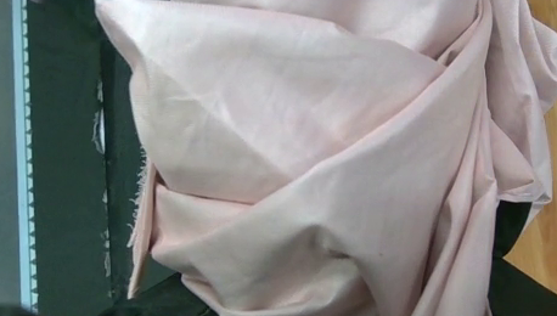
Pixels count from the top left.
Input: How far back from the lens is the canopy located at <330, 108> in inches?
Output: Estimated at 3.0 in.
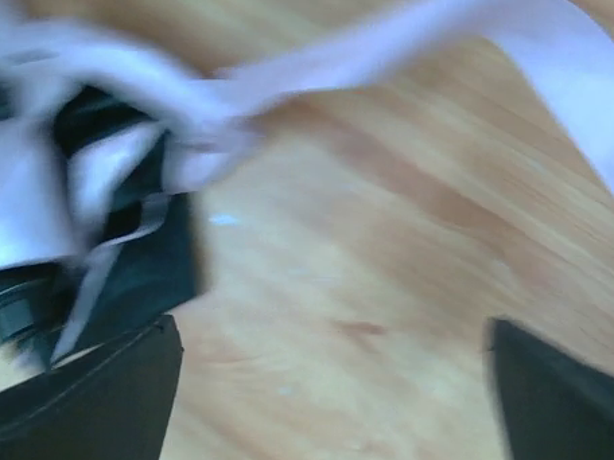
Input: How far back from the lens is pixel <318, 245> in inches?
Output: Estimated at 9.5 in.
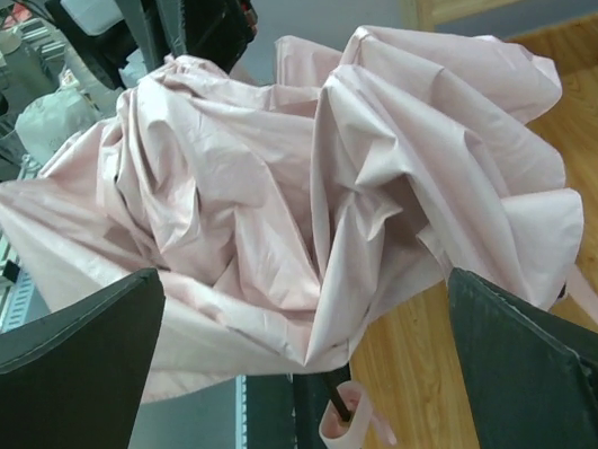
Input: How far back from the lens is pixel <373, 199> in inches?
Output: Estimated at 7.3 in.
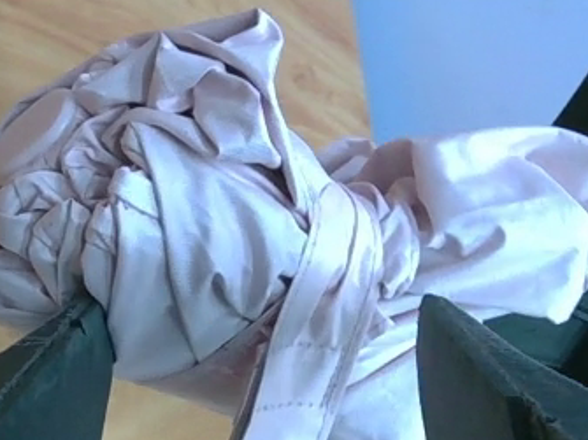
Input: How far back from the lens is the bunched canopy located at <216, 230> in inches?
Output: Estimated at 5.4 in.
